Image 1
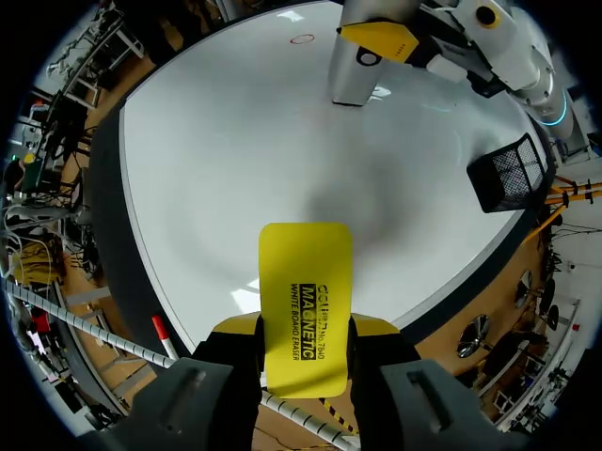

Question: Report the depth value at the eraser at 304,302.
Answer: About 9.1 cm

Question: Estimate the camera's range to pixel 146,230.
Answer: About 21.0 cm

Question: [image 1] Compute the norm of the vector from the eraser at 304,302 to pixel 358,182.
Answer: About 14.9 cm

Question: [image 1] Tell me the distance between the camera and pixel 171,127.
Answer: About 21.0 cm

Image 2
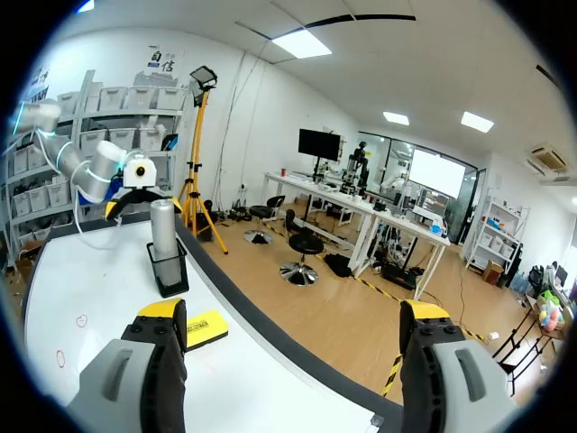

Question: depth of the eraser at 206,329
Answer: About 25.9 cm

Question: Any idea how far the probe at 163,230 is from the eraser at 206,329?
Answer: About 19.3 cm

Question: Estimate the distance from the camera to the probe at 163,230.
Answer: About 29.2 cm

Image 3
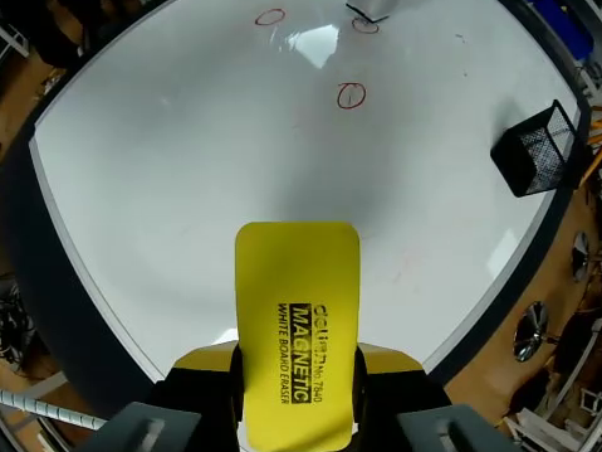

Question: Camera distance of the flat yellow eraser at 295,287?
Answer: About 9.6 cm

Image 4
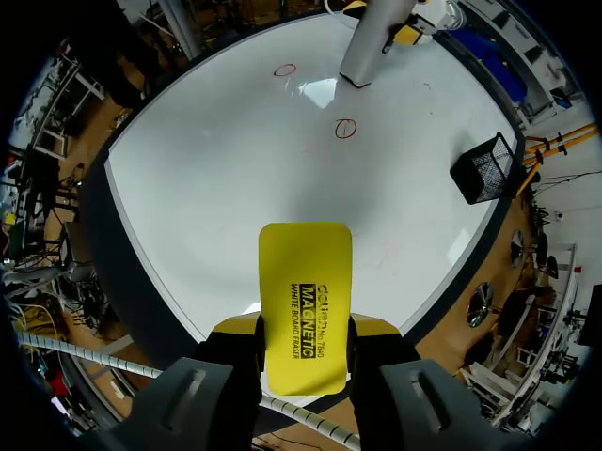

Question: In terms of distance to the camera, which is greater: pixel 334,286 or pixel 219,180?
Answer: Pixel 219,180

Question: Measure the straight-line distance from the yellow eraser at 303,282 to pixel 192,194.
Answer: About 21.2 cm

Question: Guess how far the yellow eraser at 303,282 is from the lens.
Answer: About 9.5 cm

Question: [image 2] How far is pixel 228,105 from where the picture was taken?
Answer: About 228.2 cm

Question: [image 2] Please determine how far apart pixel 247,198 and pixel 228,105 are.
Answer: About 157.4 cm

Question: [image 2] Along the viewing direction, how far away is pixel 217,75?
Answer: About 193.7 cm

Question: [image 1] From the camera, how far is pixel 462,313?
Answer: About 20.1 cm

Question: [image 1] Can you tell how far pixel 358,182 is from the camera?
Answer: About 20.1 cm

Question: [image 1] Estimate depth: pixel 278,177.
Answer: About 20.3 cm

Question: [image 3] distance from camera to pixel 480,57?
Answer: About 26.6 cm

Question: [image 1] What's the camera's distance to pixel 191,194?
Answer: About 20.7 cm

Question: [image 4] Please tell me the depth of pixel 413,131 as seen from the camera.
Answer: About 24.9 cm

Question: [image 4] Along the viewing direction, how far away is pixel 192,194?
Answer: About 23.0 cm

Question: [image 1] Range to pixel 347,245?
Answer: About 9.7 cm

